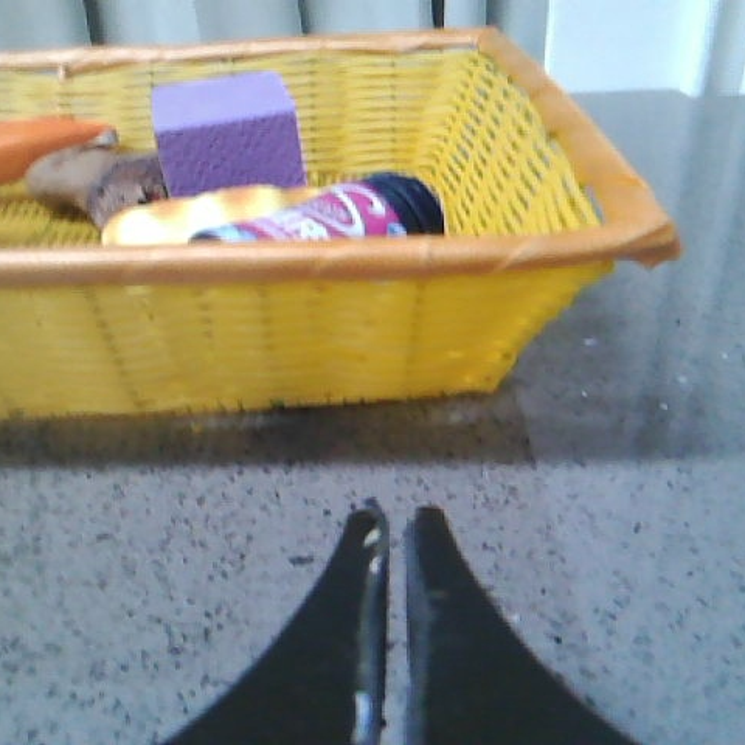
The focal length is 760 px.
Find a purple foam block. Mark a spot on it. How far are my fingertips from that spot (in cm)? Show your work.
Where the fingertips would meet: pixel (392, 562), depth ≈ 11.7 cm
Purple foam block: pixel (224, 131), depth ≈ 31.3 cm
Ahead = object depth − fingertip depth = 31.3 − 11.7 = 19.6 cm
Right of the fingertips ≈ -6.8 cm
Down from the fingertips ≈ -12.4 cm
Distance = √(ahead² + right² + down²) = √(19.6² + (-6.8)² + (-12.4)²) = 24.2 cm
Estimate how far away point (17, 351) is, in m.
0.21
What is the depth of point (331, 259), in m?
0.17
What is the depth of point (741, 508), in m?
0.21
